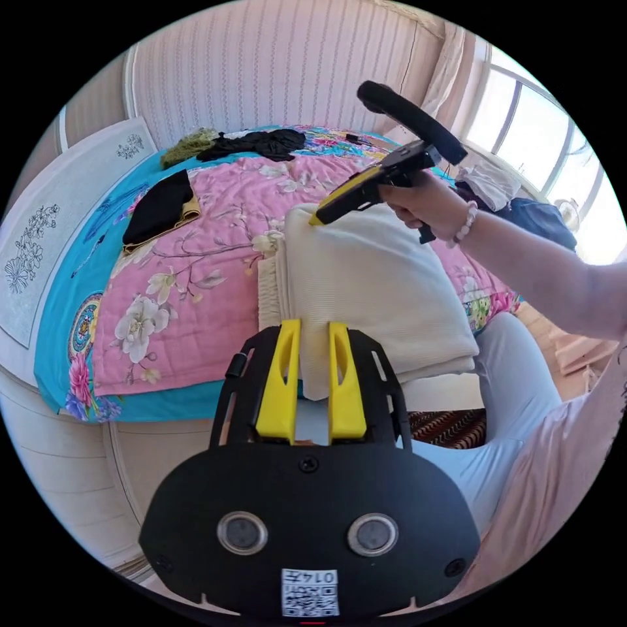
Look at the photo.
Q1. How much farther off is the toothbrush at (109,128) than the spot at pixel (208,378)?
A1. Not in view.

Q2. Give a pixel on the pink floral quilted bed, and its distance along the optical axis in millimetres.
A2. (215,222), 355 millimeters

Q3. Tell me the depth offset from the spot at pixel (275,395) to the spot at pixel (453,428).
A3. 256 millimeters.

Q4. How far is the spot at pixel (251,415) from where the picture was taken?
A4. 64 millimeters.

